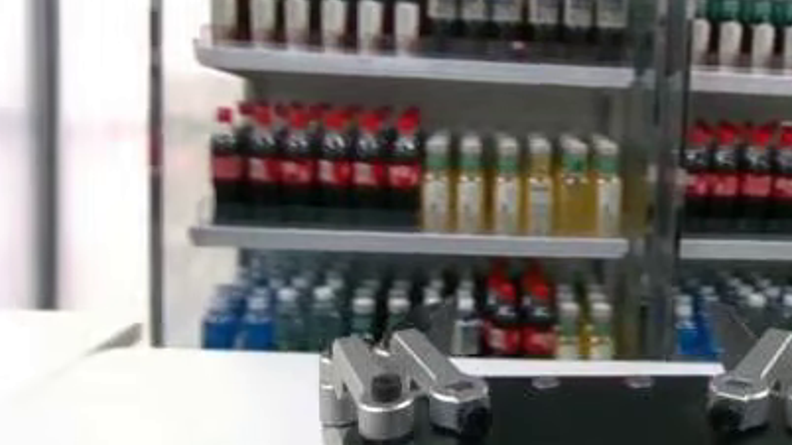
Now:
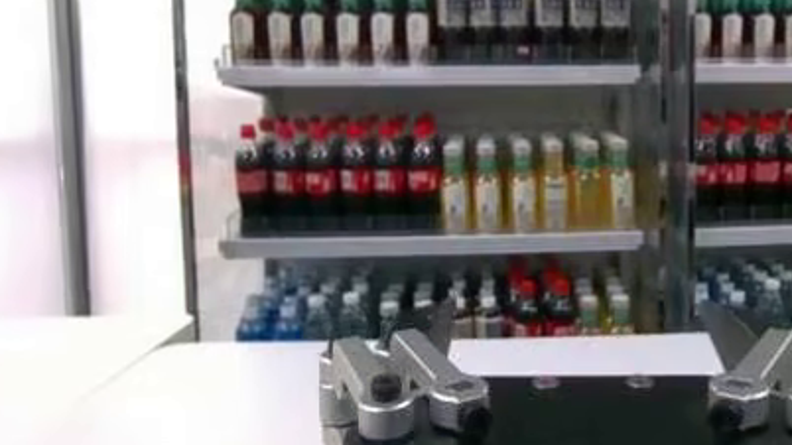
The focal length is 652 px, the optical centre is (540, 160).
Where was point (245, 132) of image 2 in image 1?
[222, 116]
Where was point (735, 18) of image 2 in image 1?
[734, 26]
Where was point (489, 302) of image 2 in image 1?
[467, 304]
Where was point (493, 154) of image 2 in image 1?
[478, 152]
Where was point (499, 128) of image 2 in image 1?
[486, 126]
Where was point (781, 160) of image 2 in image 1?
[772, 174]
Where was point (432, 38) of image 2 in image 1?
[421, 29]
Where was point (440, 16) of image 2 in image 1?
[430, 7]
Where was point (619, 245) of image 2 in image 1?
[603, 252]
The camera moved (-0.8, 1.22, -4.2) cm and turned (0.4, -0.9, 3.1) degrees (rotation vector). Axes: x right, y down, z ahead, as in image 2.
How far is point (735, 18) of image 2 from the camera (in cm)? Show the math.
In image 1: (734, 26)
Lens distortion: small
Without the rotation = (734, 26) rotated by (-0.4, 0.9, -3.1) degrees = (737, 20)
Shift in x = 737 - 735 = 2 px, too small to triangulate
Depth ≈ 144.0 cm
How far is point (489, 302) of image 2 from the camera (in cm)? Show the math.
In image 1: (467, 304)
Lens distortion: small
Without the rotation = (467, 304) rotated by (-0.4, 0.9, -3.1) degrees = (485, 312)
Shift in y = 312 - 302 = 10 px
Pixels from centre = 312 - 160 = 152 px
Depth = (focal length * move down - pixels from centre * move ahead) / shift = (652 * 1.22 - 152 * (-4.2)) / 10 = (795.44 - (-638.4)) / 10 = 1433.84 / 10 = 143.4 cm
